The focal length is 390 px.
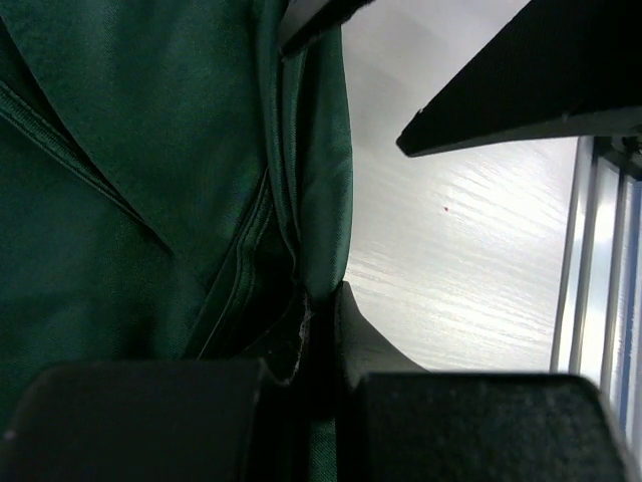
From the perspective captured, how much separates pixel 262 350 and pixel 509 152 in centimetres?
19.2

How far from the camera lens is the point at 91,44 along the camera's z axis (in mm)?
132

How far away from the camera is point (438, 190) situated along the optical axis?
0.195 m

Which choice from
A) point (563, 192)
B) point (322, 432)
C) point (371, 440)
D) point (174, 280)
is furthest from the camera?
point (563, 192)

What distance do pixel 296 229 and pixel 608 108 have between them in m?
0.105

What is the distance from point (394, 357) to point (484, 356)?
5.28 inches

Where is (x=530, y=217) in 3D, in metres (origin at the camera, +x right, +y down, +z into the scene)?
(0.115, -0.014, 0.221)

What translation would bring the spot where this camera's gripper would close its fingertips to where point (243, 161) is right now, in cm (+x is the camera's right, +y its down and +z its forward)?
(-3.1, -5.0, 0.3)

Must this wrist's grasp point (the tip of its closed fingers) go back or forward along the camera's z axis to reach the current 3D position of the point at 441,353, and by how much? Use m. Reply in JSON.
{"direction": "forward", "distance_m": 0.035}

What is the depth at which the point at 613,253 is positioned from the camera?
24.8 cm

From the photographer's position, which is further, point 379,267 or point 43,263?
point 379,267

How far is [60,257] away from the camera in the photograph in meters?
0.125

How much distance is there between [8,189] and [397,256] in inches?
5.75

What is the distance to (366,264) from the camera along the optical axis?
0.173m

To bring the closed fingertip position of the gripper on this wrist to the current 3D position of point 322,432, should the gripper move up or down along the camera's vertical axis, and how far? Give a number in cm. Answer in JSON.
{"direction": "down", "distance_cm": 3.5}

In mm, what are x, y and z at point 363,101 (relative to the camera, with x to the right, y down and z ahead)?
(17, -65, 182)

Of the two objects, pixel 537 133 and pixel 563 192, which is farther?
pixel 563 192

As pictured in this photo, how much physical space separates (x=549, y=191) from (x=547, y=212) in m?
0.013

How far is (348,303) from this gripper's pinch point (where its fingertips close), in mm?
26

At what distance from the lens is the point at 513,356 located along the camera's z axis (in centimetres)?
20.4

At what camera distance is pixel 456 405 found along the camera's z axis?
0.033 meters

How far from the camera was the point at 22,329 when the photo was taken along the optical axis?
0.118 m

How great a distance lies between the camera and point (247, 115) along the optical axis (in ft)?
0.506

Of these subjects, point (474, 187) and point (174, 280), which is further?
point (474, 187)

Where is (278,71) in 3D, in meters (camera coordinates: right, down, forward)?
(-0.019, -0.066, 0.151)

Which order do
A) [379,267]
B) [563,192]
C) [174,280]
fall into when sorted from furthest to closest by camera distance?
[563,192] → [379,267] → [174,280]

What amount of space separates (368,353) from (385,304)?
0.092 m
